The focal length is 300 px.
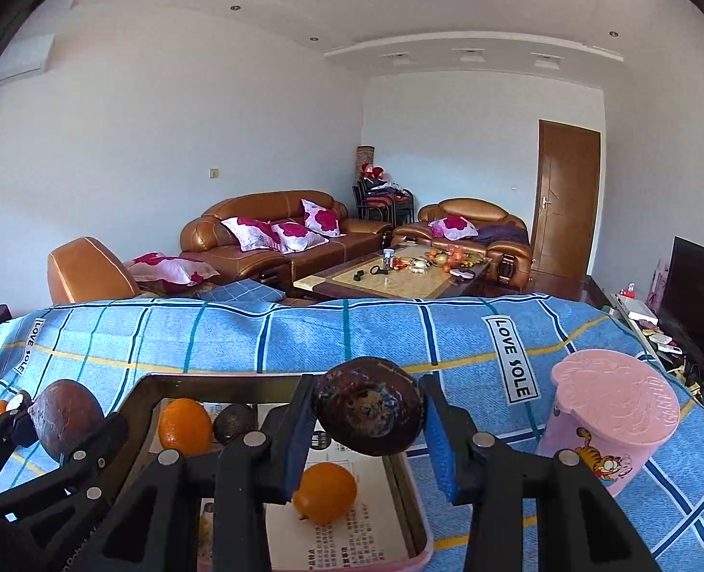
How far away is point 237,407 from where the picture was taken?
19.8 centimetres

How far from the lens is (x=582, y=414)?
0.114 metres

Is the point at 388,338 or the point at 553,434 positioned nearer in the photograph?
the point at 553,434

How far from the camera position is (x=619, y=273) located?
2222mm

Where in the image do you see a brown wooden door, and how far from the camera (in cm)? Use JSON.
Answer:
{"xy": [562, 195], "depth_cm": 304.3}

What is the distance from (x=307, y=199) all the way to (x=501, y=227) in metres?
2.169

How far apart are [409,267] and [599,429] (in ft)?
5.471

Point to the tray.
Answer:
(413, 507)

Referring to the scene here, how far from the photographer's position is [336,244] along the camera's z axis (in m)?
2.644

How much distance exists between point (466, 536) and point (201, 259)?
2133 mm

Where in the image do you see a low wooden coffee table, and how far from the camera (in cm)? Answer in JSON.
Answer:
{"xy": [401, 274], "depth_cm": 162.4}

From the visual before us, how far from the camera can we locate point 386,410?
95mm

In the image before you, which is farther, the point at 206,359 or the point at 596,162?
the point at 596,162

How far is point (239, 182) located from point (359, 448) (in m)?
2.965

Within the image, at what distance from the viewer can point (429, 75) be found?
11.165ft

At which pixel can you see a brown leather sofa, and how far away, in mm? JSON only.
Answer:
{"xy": [265, 233], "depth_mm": 2166}

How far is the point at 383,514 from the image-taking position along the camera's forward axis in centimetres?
14.0

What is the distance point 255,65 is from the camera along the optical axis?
235.0cm

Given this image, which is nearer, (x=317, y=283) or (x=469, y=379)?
(x=469, y=379)

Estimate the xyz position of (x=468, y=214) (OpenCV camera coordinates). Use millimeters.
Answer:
(1400, -884, 3327)

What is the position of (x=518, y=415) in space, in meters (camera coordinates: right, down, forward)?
(0.142, 0.109, 0.207)
